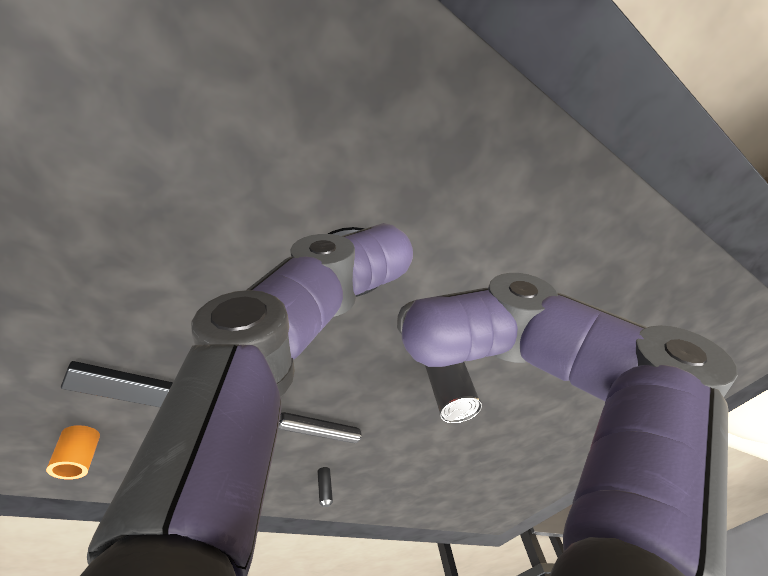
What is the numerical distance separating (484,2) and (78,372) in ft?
1.790

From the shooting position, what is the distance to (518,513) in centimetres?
107.7

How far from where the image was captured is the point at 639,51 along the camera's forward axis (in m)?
0.379

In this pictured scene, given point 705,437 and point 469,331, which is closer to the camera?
point 705,437

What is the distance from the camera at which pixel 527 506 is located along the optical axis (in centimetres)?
105.6

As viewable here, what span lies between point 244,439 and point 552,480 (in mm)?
1072

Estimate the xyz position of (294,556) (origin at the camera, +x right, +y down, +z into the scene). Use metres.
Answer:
(-0.692, 2.077, 3.366)

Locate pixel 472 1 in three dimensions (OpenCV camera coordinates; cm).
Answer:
(6.7, -21.8, 33.1)

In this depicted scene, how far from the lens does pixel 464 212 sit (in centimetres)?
45.4

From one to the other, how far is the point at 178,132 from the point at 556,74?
1.062 feet

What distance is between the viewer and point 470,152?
1.344 feet

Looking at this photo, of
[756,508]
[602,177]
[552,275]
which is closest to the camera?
[602,177]

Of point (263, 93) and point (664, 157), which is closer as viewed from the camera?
point (263, 93)

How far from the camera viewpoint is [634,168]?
0.460 metres

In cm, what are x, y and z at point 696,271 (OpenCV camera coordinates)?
(41.9, -2.2, 58.3)

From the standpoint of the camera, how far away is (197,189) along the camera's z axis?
0.387m

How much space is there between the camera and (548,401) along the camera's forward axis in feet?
2.432

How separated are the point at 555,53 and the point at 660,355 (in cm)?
36.5

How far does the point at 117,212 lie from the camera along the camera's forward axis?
1.271 ft

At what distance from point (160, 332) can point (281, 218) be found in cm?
20.3

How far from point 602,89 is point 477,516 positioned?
972 mm

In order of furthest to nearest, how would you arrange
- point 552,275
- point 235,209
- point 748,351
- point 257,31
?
point 748,351 > point 552,275 > point 235,209 > point 257,31

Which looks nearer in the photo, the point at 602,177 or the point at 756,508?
the point at 602,177
